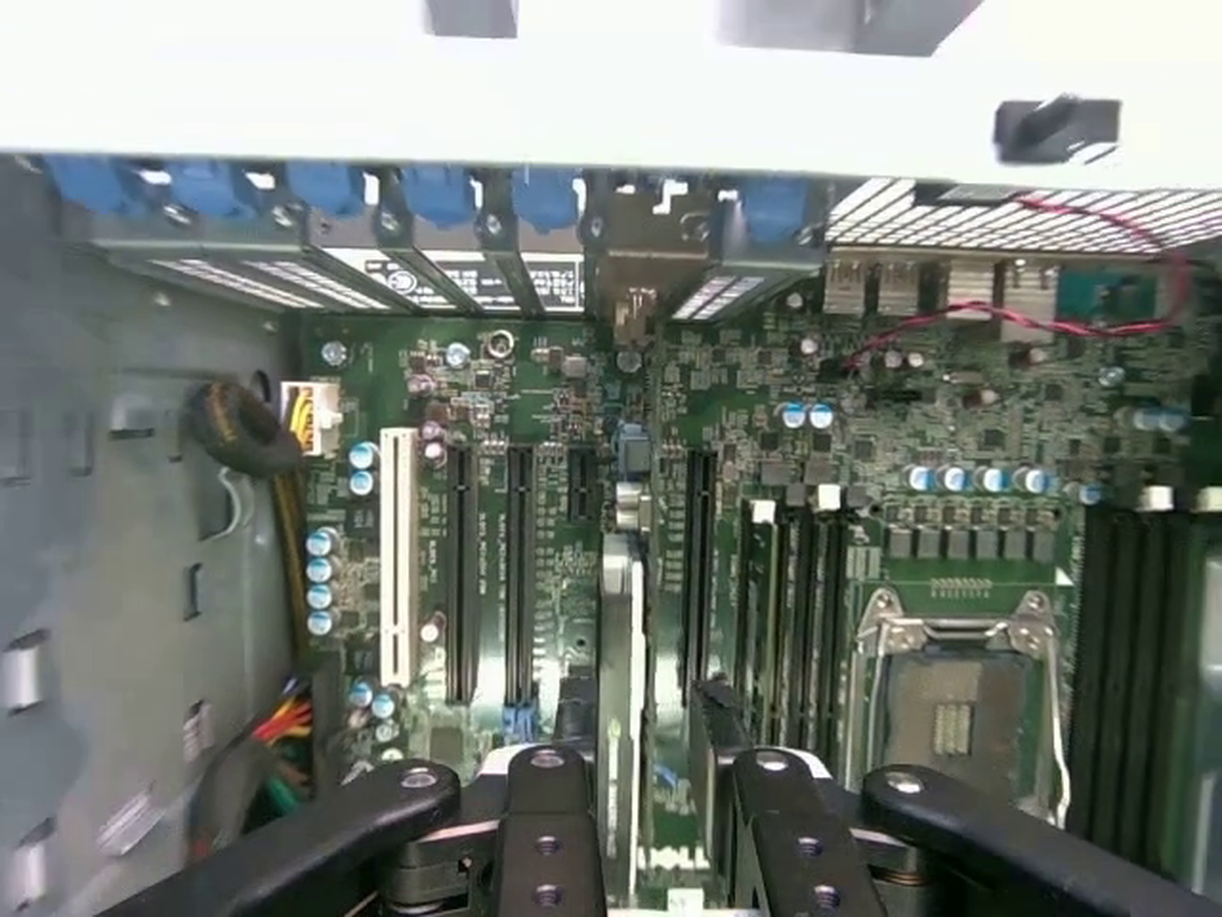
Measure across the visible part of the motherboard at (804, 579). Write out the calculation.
Actual size ≈ 27.3 cm
Opposite edges: (309, 626), (1083, 553)
Size in pixels = √((1083 − 309)² + (626 − 553)²) = 777 px
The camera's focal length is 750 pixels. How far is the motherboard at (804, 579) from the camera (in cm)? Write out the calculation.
Distance = focal length × actual size ÷ size in pixels = 750 × 27.3 ÷ 777 = 26.4 cm
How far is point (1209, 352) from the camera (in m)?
0.27
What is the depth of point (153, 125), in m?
0.10
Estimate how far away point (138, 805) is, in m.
0.18
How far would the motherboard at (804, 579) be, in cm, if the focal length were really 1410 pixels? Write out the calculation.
Distance = focal length × actual size ÷ size in pixels = 1410 × 27.3 ÷ 777 = 49.5 cm
